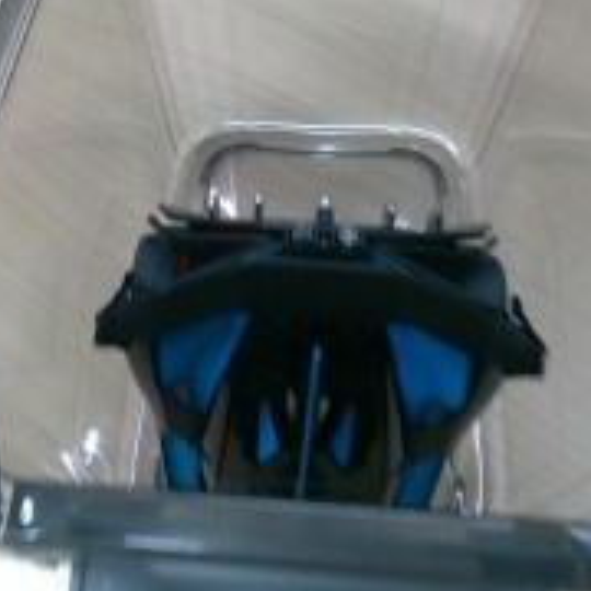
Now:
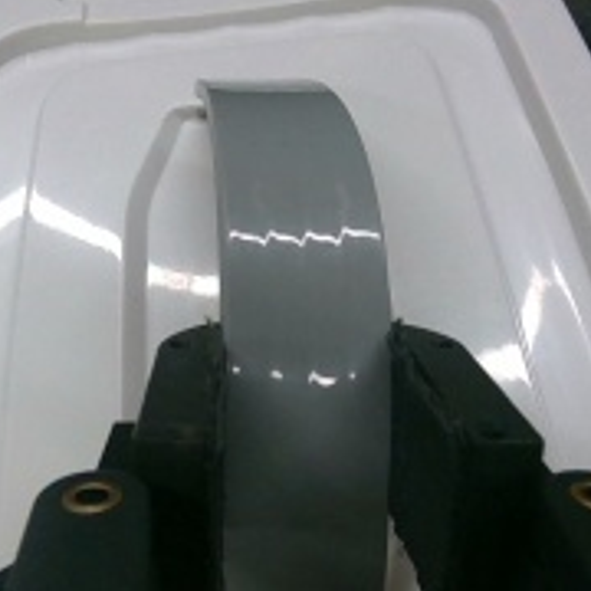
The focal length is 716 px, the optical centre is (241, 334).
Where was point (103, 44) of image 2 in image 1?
out of view
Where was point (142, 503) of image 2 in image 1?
on the gripper
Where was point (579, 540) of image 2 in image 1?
on the gripper
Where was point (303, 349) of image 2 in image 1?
out of view
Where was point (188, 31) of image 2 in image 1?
out of view
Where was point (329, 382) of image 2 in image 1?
out of view
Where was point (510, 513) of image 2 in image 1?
on the gripper
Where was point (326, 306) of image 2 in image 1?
out of view
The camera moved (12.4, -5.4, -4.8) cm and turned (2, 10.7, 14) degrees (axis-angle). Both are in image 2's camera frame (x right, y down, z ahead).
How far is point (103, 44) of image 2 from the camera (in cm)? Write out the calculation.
Match in image 1: out of view, so can't triangulate
Estimated depth ≈ 24.4 cm
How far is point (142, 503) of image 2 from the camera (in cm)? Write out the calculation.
Match in image 1: it moves with the camera, so can't triangulate
Estimated depth ≈ 6.9 cm
